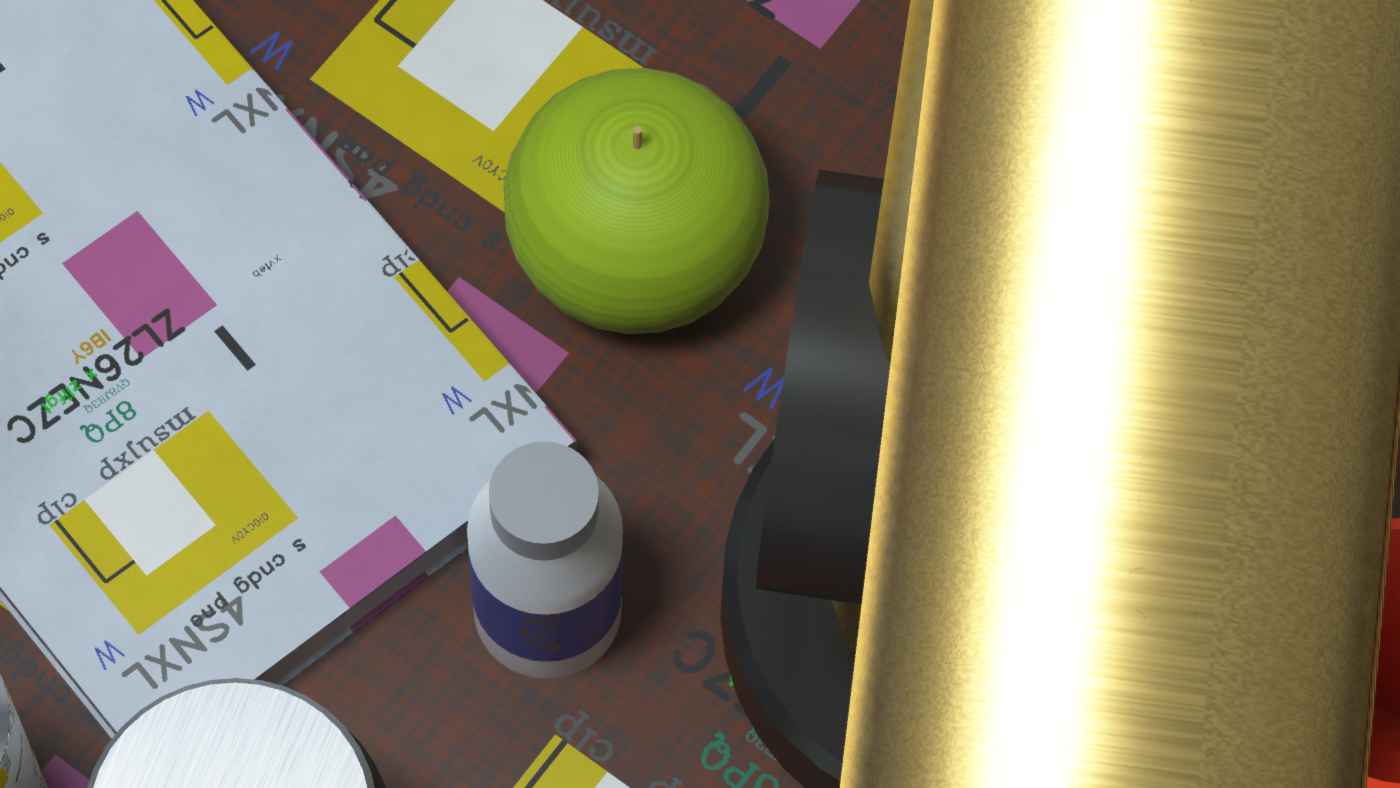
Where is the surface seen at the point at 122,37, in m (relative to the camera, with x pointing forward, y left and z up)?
(1.240, 0.176, 0.109)

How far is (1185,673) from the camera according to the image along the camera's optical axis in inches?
24.41

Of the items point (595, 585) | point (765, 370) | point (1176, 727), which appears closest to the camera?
point (1176, 727)

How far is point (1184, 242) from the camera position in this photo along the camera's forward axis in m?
0.634

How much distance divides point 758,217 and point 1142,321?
1.848ft

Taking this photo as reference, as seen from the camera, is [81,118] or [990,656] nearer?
[990,656]

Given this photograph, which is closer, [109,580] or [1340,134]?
[1340,134]

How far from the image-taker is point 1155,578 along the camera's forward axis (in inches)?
24.53

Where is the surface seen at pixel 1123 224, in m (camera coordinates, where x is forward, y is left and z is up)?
(0.635, -0.066, 0.027)

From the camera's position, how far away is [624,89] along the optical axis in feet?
3.885

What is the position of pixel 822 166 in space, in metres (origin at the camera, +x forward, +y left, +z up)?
(1.252, -0.038, 0.070)

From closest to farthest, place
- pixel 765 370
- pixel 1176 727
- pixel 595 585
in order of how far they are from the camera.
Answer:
pixel 1176 727 → pixel 595 585 → pixel 765 370

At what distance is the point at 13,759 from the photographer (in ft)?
3.482

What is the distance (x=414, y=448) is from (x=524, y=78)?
138 millimetres

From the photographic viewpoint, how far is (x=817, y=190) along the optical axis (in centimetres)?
102.8

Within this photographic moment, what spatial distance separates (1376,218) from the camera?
65.0 cm

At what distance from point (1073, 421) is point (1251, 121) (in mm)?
56

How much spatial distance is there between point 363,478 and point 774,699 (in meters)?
0.139

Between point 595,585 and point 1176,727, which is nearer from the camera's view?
point 1176,727

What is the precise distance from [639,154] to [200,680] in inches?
7.73

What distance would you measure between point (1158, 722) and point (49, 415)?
0.630 meters

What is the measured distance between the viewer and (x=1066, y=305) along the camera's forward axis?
63.6 cm

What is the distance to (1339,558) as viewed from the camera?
63.7cm
